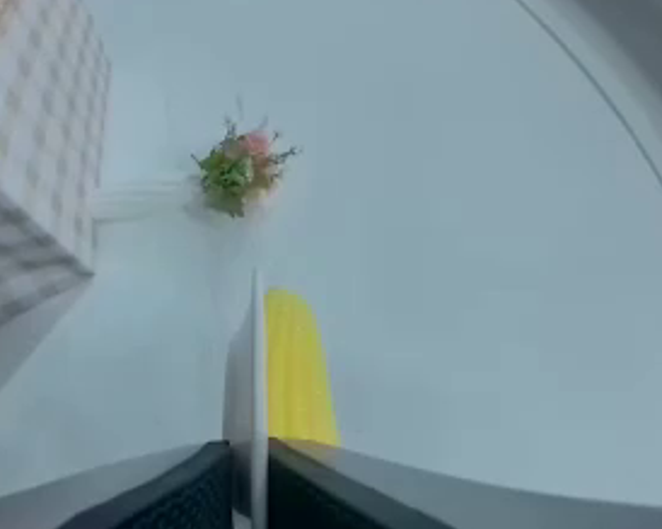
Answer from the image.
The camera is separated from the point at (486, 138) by 830 millimetres.
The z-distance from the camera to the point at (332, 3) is 1005 millimetres.
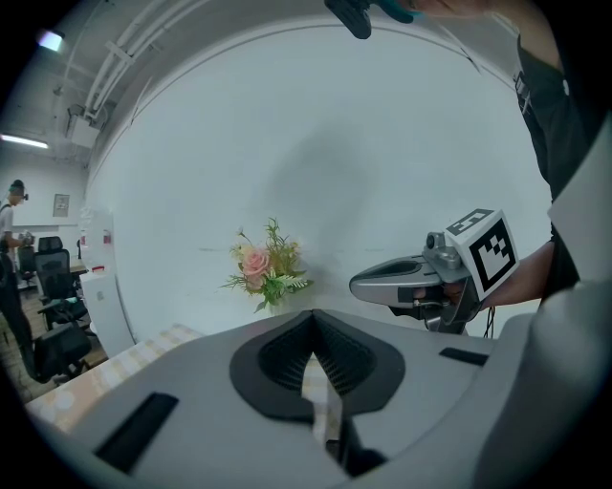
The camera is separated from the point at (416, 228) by 306 millimetres.
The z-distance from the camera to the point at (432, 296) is 116 millimetres.
